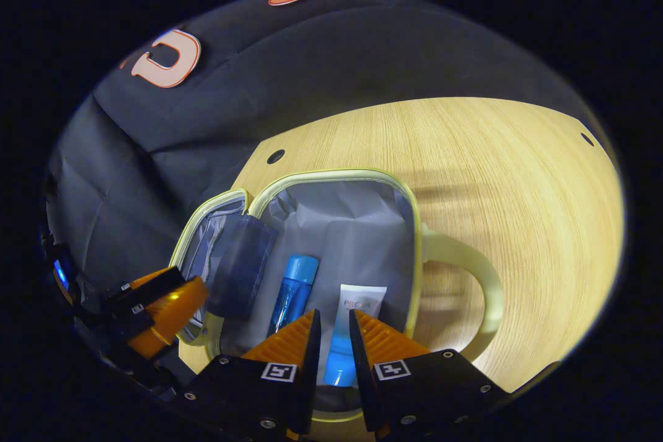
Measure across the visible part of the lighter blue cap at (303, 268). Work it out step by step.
Physical span ≈ 3.6 cm
Edges: (287, 264), (315, 272)
Span in the image = √((315 - 287)² + (272 - 264)²) = 29 px
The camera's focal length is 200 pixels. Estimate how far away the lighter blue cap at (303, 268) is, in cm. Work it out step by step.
Depth = focal length · physical span / span in the image = 200 · 3.6 / 29 = 24.8 cm
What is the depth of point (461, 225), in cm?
18.8
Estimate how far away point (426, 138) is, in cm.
26.2
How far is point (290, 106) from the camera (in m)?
0.368
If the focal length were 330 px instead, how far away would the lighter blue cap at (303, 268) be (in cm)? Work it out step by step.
Depth = focal length · physical span / span in the image = 330 · 3.6 / 29 = 41.0 cm
